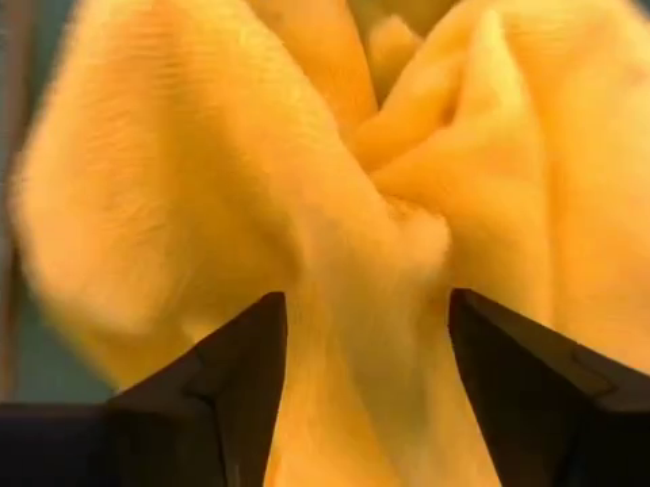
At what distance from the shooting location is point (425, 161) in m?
0.115

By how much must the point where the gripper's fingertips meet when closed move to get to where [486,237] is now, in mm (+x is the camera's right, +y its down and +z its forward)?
(30, -20, 1)

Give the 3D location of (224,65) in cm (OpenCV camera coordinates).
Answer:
(-2.2, -3.8, 9.5)

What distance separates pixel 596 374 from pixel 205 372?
0.190 feet

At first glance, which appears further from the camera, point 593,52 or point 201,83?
point 593,52

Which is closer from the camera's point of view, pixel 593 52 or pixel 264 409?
pixel 264 409

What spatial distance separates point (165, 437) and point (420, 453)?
87 millimetres

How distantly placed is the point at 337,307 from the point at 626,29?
10.6cm

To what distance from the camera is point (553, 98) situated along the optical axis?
4.72 inches

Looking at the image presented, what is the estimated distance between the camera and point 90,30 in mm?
88

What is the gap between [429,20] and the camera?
162 mm

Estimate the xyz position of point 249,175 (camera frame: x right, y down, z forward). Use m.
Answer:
(-0.017, -0.015, 0.099)

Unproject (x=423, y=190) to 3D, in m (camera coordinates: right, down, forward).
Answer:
(0.025, -0.014, 0.114)

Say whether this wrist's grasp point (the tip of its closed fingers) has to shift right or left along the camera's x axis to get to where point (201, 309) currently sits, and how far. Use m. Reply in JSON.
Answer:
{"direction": "left", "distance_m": 0.041}

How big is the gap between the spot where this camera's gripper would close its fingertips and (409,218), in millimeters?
27

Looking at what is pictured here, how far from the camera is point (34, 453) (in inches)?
1.37

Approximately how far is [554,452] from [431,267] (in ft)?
0.163

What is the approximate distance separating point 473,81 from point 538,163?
0.028 m

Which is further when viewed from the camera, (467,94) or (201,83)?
(467,94)

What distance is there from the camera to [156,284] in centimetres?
10.2

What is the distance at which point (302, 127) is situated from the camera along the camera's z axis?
9.8 centimetres

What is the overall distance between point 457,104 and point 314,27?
6.7cm

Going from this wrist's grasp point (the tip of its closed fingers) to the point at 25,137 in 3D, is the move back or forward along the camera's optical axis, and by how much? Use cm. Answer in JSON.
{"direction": "forward", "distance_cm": 11.5}

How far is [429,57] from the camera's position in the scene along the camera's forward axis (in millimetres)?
132

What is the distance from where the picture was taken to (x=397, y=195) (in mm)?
117
